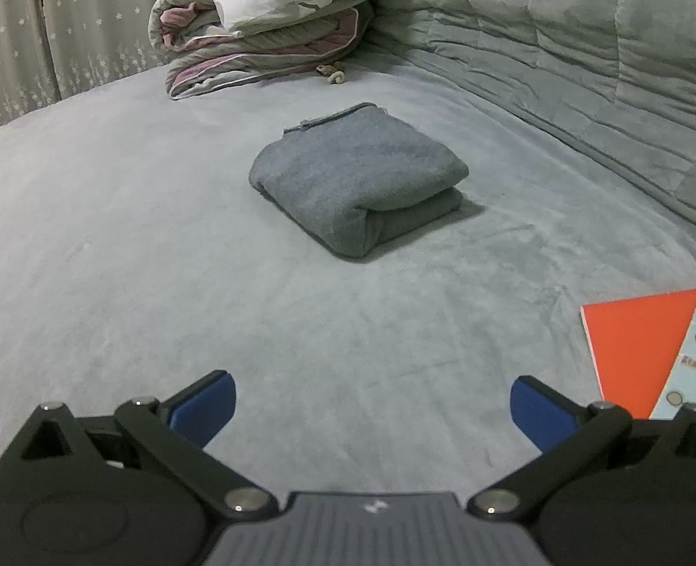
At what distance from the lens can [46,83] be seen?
176.1 centimetres

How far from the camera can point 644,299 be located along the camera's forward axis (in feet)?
0.852

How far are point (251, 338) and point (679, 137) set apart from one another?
46.5 centimetres

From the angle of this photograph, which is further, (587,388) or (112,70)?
(112,70)

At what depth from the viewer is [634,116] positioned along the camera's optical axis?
37.8 centimetres

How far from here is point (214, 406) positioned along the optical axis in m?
0.113

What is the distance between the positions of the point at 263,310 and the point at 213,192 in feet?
0.688

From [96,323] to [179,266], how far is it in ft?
0.298

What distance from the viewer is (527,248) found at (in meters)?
0.329

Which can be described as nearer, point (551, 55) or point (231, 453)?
point (231, 453)

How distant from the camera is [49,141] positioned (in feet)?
2.447

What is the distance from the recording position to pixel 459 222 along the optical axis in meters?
0.365

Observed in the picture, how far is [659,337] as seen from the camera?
23.4 cm

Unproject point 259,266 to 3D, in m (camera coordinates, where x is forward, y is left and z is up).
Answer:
(0.345, 0.073, 0.014)

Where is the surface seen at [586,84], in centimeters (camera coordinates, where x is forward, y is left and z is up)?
(43.0, -29.8, 24.9)

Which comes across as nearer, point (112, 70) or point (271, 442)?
point (271, 442)

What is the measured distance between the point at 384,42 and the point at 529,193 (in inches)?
25.20
